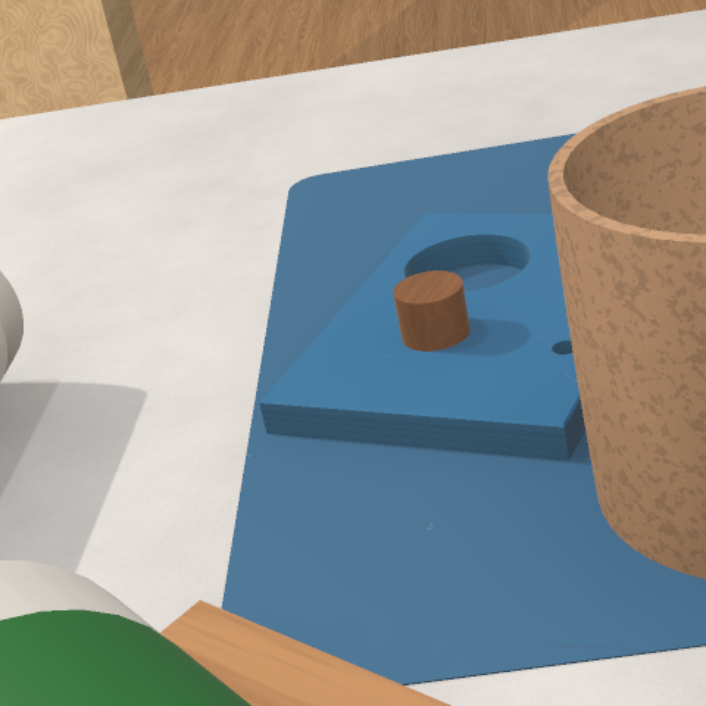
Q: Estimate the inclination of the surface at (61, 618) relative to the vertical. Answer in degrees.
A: 60°
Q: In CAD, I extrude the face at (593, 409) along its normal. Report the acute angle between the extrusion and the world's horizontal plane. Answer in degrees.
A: 2°
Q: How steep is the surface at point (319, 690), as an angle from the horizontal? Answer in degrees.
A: 0°
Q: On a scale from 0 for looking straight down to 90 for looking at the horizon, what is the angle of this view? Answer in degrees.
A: 62°
